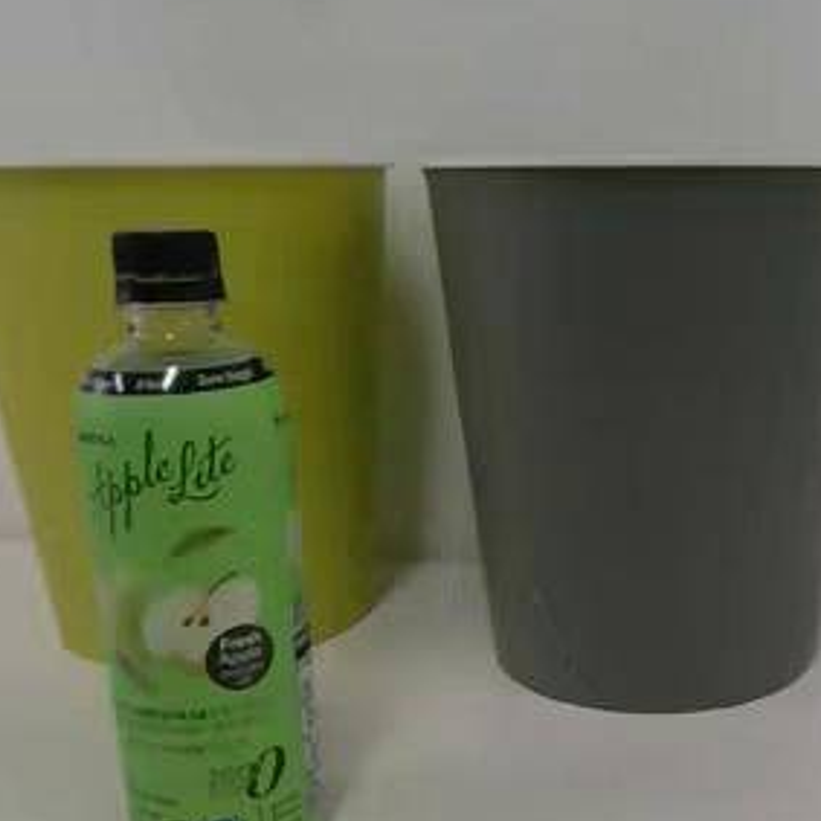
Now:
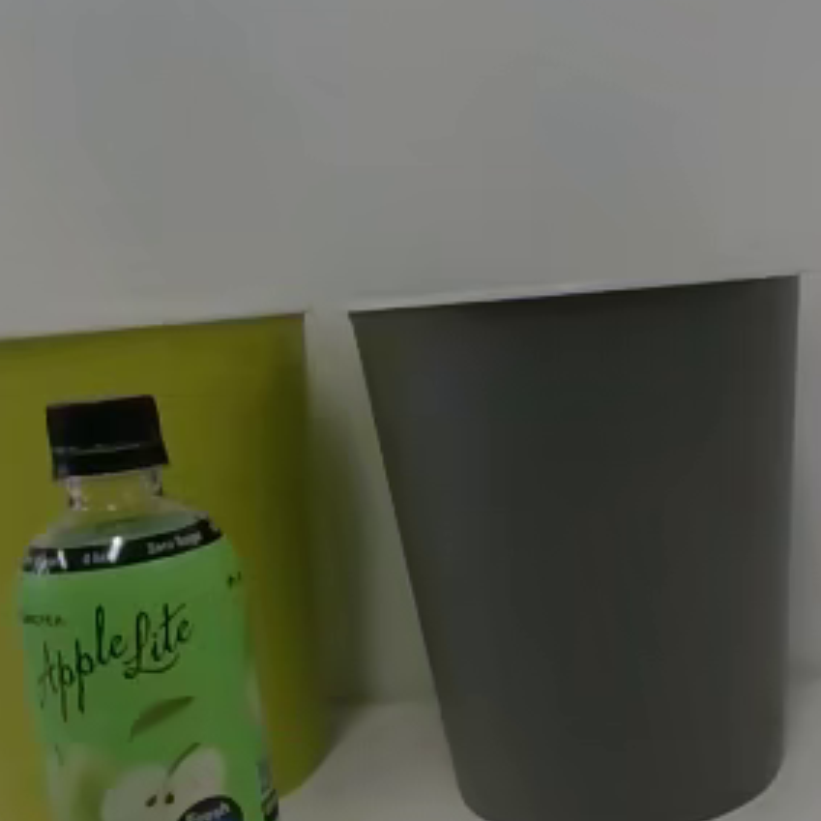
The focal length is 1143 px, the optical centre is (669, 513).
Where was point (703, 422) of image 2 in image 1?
[765, 310]
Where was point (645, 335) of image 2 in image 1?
[714, 214]
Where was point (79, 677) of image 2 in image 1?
[127, 497]
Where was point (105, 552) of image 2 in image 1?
[159, 380]
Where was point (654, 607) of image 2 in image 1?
[697, 492]
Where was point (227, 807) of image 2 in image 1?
[259, 636]
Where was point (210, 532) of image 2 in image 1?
[261, 370]
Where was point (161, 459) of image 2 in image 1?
[219, 294]
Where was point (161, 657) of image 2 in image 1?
[204, 485]
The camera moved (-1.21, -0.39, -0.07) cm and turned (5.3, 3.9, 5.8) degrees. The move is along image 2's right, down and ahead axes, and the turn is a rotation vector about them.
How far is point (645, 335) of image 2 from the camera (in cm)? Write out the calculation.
Same point in image 1: (714, 214)
Lens distortion: small
Corrected for the turn = (714, 214) rotated by (-5.3, -3.9, -5.8) degrees = (612, 325)
Shift in x = 612 − 645 = -33 px
Pixels from centre = 612 − 669 = -57 px
Depth = (focal length × move right − pixels from centre × move ahead) / shift = (1143 × (-1.21) − (-57) × (-0.07)) / (-33) = (-1383.03 − 3.99) / (-33) = -1387.02 / (-33) = 42.0 cm
